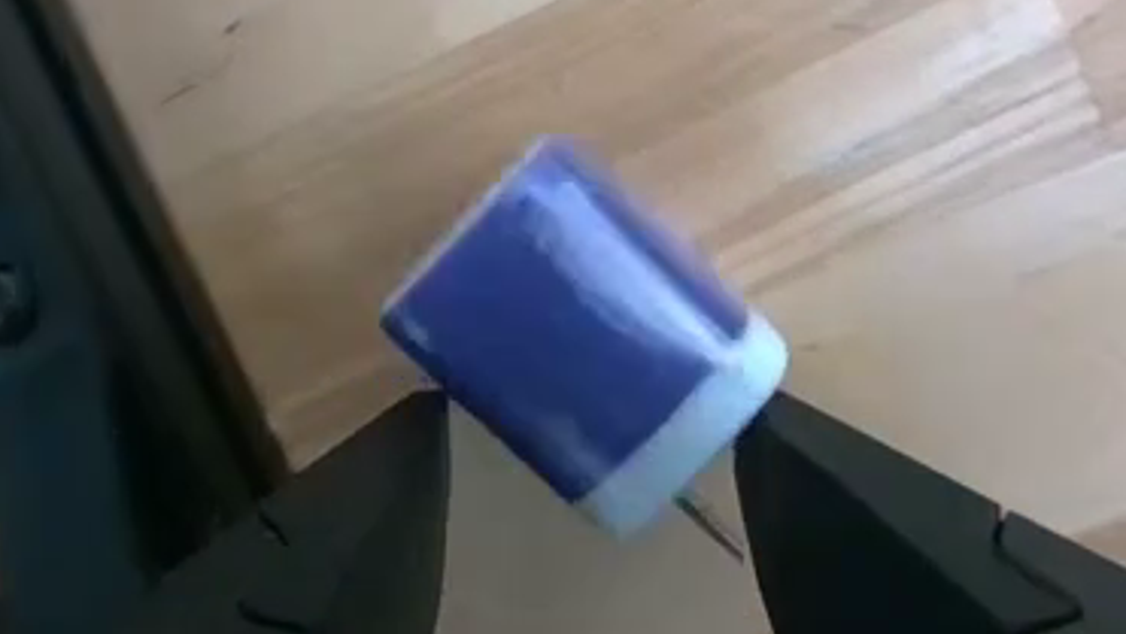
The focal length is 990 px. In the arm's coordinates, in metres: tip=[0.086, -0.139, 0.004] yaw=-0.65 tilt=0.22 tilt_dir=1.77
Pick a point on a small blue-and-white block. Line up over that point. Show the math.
Small blue-and-white block: at (578, 332)
Going straight down, the gripper lands at: (600, 425)
Error right in the image ≈ -0.001 m
Error up in the image ≈ 0.017 m
Image right, in the arm's axes = (cos(yaw), sin(yaw)) = (cos(-0.65), sin(-0.65)) = (0.796, -0.605)
Image up, in the arm's axes = (-sin(yaw), cos(yaw)) = (0.605, 0.796)
Move = error right · image right + error up · image up = -0.001 · (0.796, -0.605) + 0.017 · (0.605, 0.796) = (0.009, 0.014) m
Target = tip + move = (0.086, -0.139) + (0.009, 0.014) = (0.095, -0.125) m
Length of the move = √(0.009² + 0.014²) = 0.017 m
Already lined up (within 0.02 m)? 0.017 < 0.02, so yes
